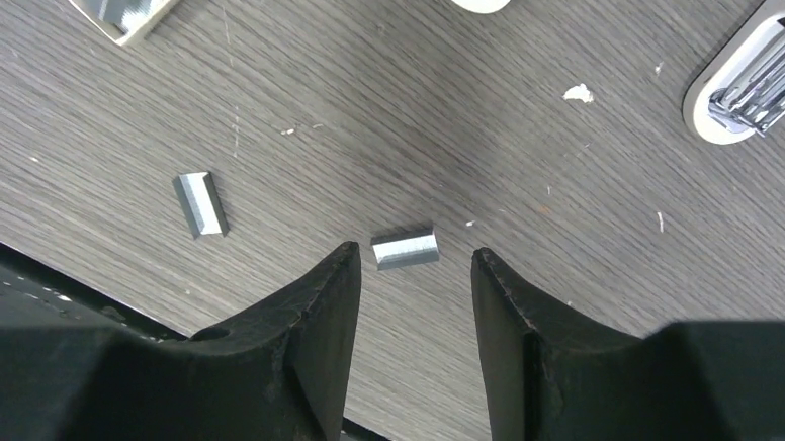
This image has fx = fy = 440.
The lateral offset of the short staple strip @ [406, 247] from the gripper fingertips is 0.004 metres to the left.
The depth of the short staple strip @ [406, 247] is 0.177 metres.
